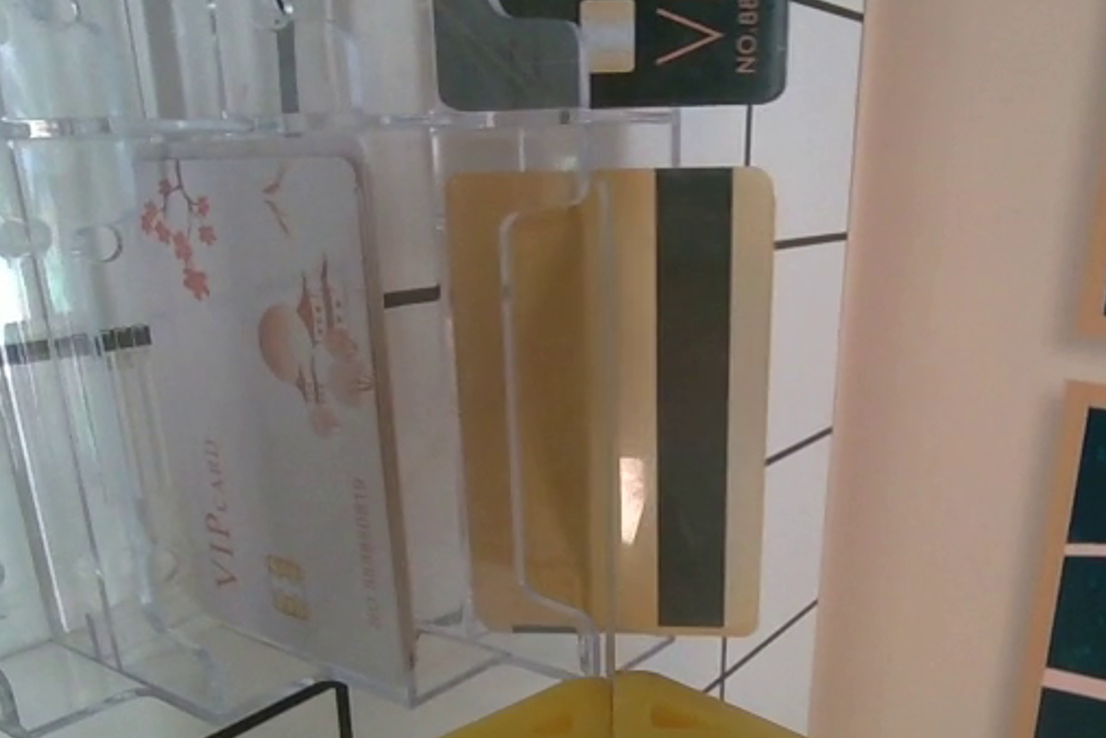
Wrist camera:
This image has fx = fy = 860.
Q1. Say someone nudges the white card at (265, 400) straight toward the middle of the picture. Would it slide left or right?
A1. right

Q2. If the photo were rotated 90 degrees clockwise, would the gold card at (681, 400) appear below or above the white card at (265, 400)?
A2. below

